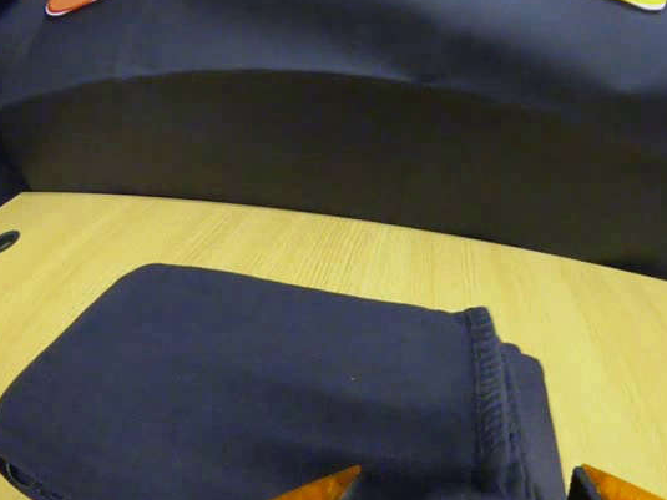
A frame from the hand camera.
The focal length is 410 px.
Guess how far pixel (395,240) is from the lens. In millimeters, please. approx. 408 millimeters
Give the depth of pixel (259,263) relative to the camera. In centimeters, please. approx. 36.2 centimeters
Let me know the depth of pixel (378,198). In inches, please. approx. 16.3 inches
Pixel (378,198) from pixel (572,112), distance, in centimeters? approx. 21.6 centimeters
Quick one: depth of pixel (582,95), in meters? approx. 0.292 meters
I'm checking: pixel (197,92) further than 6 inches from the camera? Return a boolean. true
